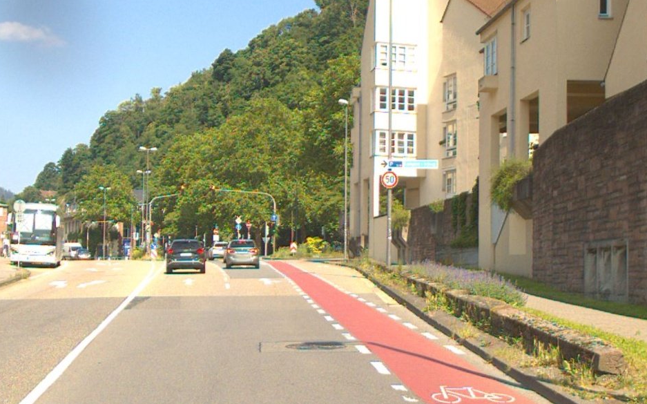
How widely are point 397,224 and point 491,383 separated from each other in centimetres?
5006

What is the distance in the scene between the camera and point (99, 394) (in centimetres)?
1085

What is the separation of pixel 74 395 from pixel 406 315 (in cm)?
1094

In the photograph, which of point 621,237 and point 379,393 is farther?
point 621,237

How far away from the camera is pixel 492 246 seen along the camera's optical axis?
43.7 m

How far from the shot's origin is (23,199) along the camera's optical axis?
52.1m

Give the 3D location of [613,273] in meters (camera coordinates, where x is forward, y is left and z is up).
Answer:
(23.68, -6.01, -1.43)

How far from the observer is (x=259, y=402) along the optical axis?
10184mm

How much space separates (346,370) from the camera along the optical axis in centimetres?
1292

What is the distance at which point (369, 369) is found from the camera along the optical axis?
12779 millimetres

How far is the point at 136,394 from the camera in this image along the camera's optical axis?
1074 centimetres

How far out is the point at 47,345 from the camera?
1591 cm

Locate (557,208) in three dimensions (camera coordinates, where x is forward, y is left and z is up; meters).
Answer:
(28.21, -5.79, -0.15)

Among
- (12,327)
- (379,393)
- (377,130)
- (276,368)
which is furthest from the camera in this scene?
(377,130)

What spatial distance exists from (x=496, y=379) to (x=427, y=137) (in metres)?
61.3

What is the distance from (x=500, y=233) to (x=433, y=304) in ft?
60.8

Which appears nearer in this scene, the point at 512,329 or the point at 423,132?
the point at 512,329

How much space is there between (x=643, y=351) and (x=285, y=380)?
3797 millimetres

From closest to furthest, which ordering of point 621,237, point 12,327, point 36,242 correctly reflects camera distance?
point 12,327 < point 621,237 < point 36,242

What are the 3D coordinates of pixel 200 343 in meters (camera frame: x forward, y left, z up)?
(15.88, 1.76, -1.94)

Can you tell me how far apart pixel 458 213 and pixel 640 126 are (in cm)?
3063

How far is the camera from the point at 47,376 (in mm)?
12237

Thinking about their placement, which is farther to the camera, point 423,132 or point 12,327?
point 423,132
